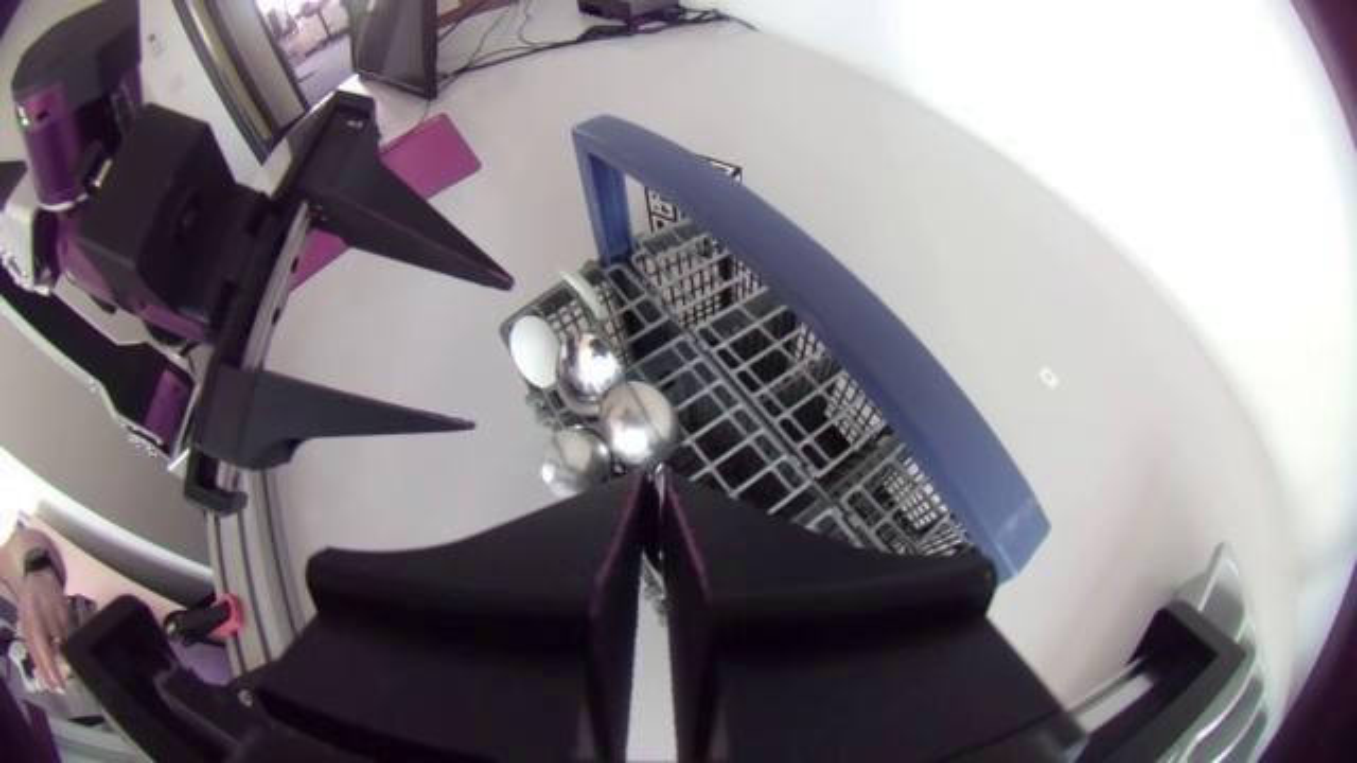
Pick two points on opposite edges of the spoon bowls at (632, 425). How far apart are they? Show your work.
Physical size ~ 2.8 cm
Edges: (607, 440), (671, 402)
Size in pixels = sqrt((671 - 607)**2 + (440 - 402)**2) = 74 px
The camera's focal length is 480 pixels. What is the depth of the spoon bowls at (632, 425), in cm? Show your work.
Depth = focal length * physical size / size in pixels = 480 * 2.8 / 74 = 18.2 cm
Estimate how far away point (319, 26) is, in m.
3.164
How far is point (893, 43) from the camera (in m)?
0.516
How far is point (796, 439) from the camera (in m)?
0.191
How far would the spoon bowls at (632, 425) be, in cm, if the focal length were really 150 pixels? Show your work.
Depth = focal length * physical size / size in pixels = 150 * 2.8 / 74 = 5.7 cm
